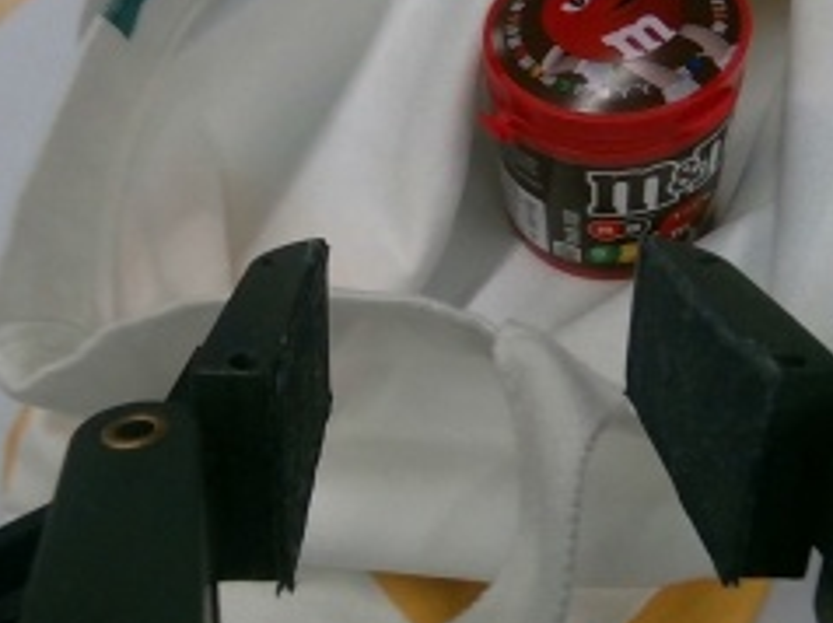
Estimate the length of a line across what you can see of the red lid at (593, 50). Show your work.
Actual size ≈ 6.0 cm
Endpoints: (484, 50), (743, 50)
Size in pixels = 743 − 484 = 259 px
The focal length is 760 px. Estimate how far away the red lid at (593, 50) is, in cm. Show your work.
Depth = focal length × actual size / size in pixels = 760 × 6.0 / 259 = 17.6 cm
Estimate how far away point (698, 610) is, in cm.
17.1
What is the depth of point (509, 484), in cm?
15.7
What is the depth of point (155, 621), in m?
0.049
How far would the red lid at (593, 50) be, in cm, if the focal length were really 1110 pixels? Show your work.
Depth = focal length × actual size / size in pixels = 1110 × 6.0 / 259 = 25.7 cm
